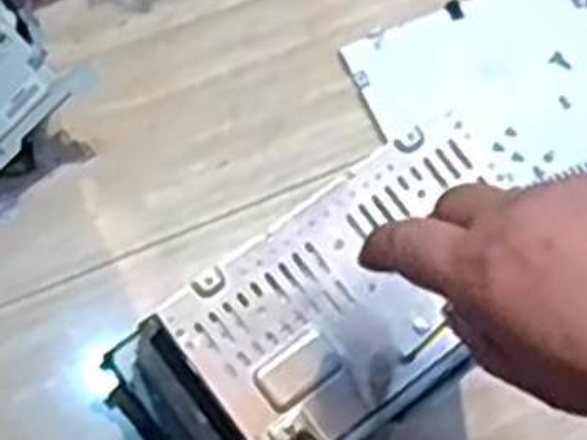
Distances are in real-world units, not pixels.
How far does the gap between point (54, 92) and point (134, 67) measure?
0.309ft

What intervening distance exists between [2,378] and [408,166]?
30.7 cm

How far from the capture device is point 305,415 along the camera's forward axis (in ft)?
1.719

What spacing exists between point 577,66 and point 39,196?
384 mm

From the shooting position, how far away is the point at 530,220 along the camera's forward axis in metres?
0.400

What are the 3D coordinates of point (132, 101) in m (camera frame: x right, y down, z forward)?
(-0.111, -0.082, 0.794)

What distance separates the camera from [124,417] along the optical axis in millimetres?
710

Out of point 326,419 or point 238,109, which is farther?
point 238,109

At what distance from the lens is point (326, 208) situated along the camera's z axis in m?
0.550

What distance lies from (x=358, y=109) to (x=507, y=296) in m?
0.421

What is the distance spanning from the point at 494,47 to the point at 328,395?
14.98 inches

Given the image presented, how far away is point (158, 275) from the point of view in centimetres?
74.9

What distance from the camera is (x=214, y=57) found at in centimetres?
81.0

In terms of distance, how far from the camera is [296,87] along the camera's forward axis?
80.3 centimetres

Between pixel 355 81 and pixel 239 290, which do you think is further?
pixel 355 81

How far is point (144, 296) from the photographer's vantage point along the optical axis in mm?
744

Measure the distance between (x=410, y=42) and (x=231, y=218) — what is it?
0.597 feet

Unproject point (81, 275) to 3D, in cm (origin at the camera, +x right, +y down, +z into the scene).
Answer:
(-13.8, 3.6, 74.5)

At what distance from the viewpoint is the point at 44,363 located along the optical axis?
2.361ft

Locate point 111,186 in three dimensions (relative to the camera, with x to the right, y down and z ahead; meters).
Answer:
(-0.122, -0.022, 0.769)

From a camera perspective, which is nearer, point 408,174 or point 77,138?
point 408,174

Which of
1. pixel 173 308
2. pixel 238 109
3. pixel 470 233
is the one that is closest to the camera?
pixel 470 233

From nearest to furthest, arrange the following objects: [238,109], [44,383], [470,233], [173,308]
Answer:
1. [470,233]
2. [173,308]
3. [44,383]
4. [238,109]
